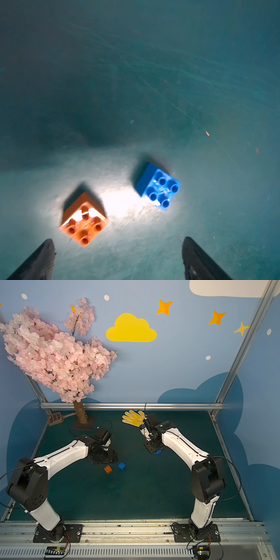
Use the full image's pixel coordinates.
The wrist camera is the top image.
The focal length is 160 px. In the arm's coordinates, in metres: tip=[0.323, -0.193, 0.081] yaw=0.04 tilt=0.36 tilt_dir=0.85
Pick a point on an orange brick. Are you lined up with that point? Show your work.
Orange brick: pixel (84, 222)
Going straight down, the gripper lands at: (102, 187)
Offset right in the picture: about -0.020 m
Offset up in the picture: about -0.020 m
Picture right, in the arm's axes = (cos(yaw), sin(yaw)) = (cos(0.04), sin(0.04)) = (0.999, 0.040)
Picture up, in the arm's axes = (-sin(yaw), cos(yaw)) = (-0.040, 0.999)
Move = offset right * picture right + offset up * picture up = -0.020 * (0.999, 0.040) + (-0.020) * (-0.040, 0.999) = (-0.019, -0.021) m
Target = tip + move = (0.323, -0.193) + (-0.019, -0.021) = (0.304, -0.214) m
Distance to move = sqrt((-0.019)^2 + (-0.021)^2) = 0.028 m
Lined up (within 0.02 m)? 0.028 >= 0.02, so no
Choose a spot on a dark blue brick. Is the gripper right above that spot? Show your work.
Dark blue brick: pixel (158, 188)
Going straight down, the gripper lands at: (102, 187)
Offset right in the picture: about 0.052 m
Offset up in the picture: about 0.001 m
Picture right, in the arm's axes = (cos(yaw), sin(yaw)) = (cos(0.04), sin(0.04)) = (0.999, 0.040)
Picture up, in the arm's axes = (-sin(yaw), cos(yaw)) = (-0.040, 0.999)
Move = offset right * picture right + offset up * picture up = 0.052 * (0.999, 0.040) + 0.001 * (-0.040, 0.999) = (0.052, 0.003) m
Target = tip + move = (0.323, -0.193) + (0.052, 0.003) = (0.375, -0.190) m
Distance to move = sqrt(0.052^2 + 0.003^2) = 0.052 m
Lined up (within 0.02 m)? 0.052 >= 0.02, so no
